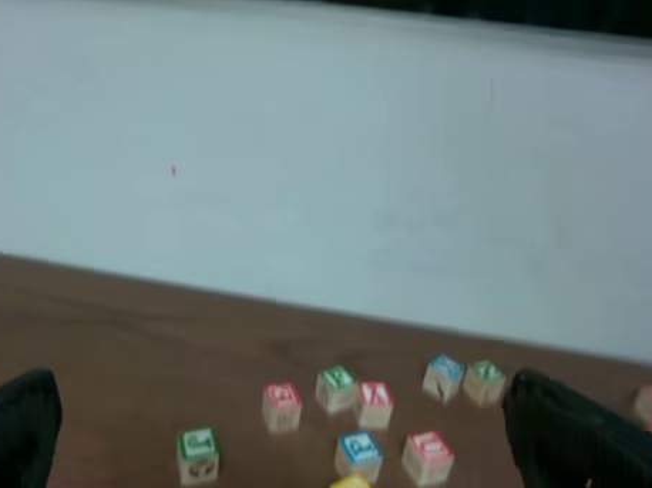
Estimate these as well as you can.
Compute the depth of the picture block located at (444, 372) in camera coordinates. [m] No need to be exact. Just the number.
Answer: 0.50
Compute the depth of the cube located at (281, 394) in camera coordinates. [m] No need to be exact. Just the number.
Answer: 0.44
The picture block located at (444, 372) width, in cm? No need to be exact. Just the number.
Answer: 4
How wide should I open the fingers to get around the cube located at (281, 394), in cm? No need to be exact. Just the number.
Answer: 4
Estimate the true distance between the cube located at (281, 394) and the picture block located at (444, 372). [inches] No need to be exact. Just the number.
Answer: 7
